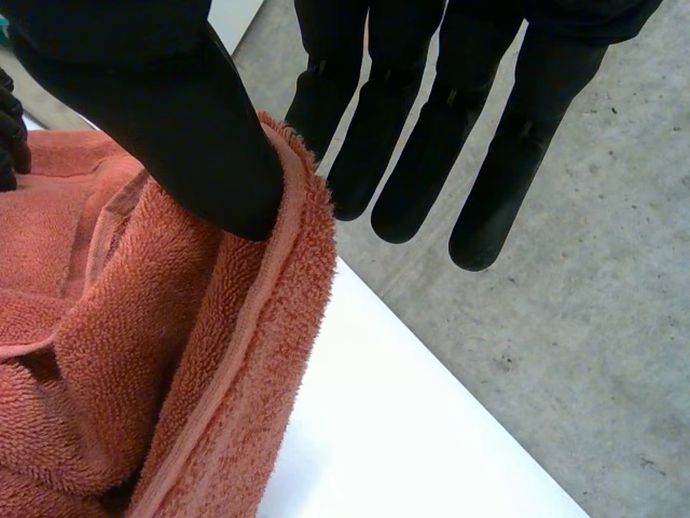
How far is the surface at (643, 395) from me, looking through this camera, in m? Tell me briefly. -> About 0.552 meters.
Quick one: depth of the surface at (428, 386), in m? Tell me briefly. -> It's about 0.554 meters away.
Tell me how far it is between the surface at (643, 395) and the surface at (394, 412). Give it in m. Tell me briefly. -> About 0.351 meters apart.
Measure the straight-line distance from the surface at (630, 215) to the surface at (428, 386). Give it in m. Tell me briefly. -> Roughly 0.350 meters.
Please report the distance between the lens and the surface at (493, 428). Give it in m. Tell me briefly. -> Estimated at 0.580 meters.
